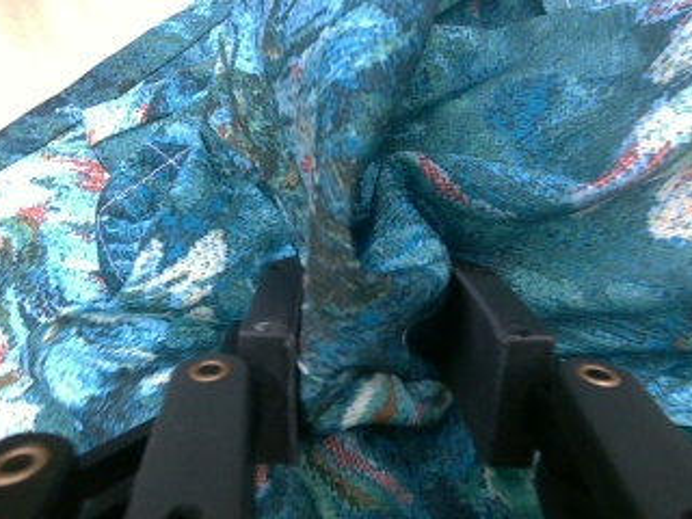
the surface at <83, 232> distance from viewpoint: 126 millimeters
the surface at <576, 228> distance from viewpoint: 88 millimeters
the surface at <675, 96> distance from viewpoint: 80 millimeters
the surface at <444, 392> distance from viewpoint: 91 millimeters
the surface at <537, 407> distance from viewpoint: 71 millimeters
the surface at <314, 288> distance from viewpoint: 73 millimeters
